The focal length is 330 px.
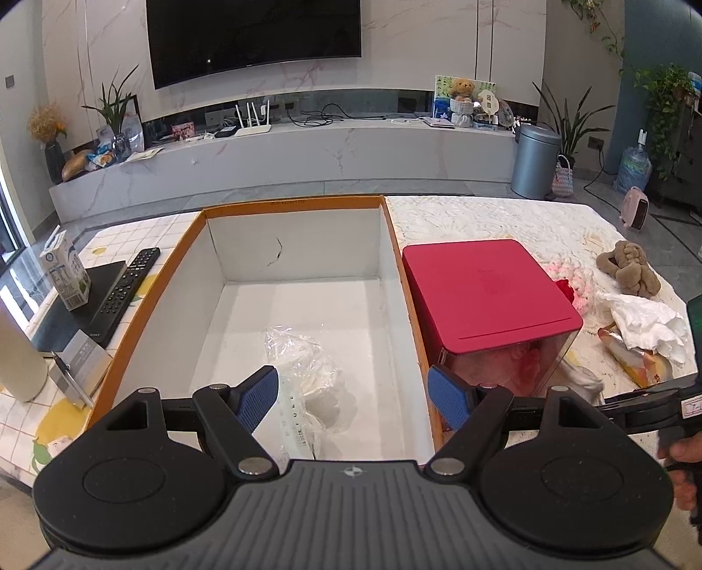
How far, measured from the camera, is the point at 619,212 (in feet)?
5.184

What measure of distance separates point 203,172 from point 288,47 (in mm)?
856

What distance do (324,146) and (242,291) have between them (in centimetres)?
145.7

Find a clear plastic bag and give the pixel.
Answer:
[307, 373]

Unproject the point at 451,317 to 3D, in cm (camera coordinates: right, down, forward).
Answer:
(6.3, 1.5, 20.1)

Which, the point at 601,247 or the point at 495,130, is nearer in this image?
the point at 601,247

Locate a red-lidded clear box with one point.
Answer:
(483,290)

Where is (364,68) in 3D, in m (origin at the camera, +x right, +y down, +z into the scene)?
(0.069, -1.280, 1.545)

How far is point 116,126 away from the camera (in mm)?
1440

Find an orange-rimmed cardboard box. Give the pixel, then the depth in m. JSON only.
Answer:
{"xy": [193, 233], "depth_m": 0.324}

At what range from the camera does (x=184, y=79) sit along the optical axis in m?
1.396

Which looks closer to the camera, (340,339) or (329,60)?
(340,339)

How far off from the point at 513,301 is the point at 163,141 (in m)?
2.238

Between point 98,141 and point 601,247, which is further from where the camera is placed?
point 98,141

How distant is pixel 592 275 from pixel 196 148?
1.865 metres

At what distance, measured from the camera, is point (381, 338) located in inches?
13.28

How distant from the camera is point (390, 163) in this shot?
170.0 cm

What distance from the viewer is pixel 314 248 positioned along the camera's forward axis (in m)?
0.392

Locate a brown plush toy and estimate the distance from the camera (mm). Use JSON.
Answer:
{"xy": [630, 268], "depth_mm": 360}

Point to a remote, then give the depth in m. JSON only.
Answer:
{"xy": [127, 287], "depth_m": 0.400}

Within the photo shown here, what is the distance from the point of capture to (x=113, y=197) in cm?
166.1

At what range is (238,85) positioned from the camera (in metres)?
1.549
